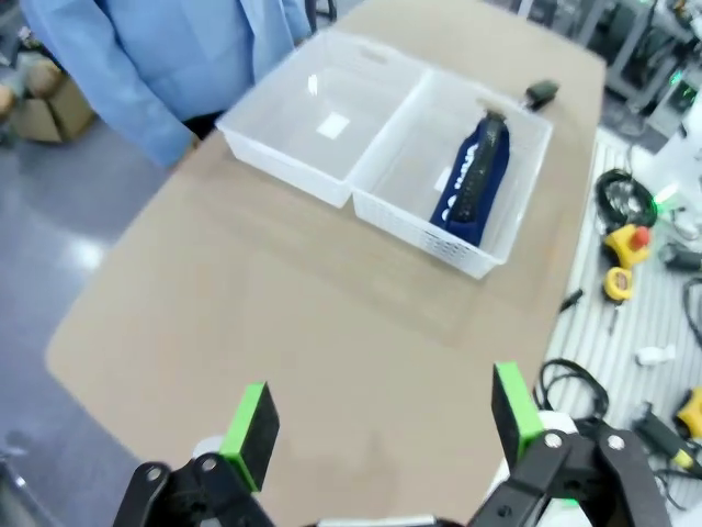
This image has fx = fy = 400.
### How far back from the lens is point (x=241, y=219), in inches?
21 in

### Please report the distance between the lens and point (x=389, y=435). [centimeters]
43 cm

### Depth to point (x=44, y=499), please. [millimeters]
1044 mm

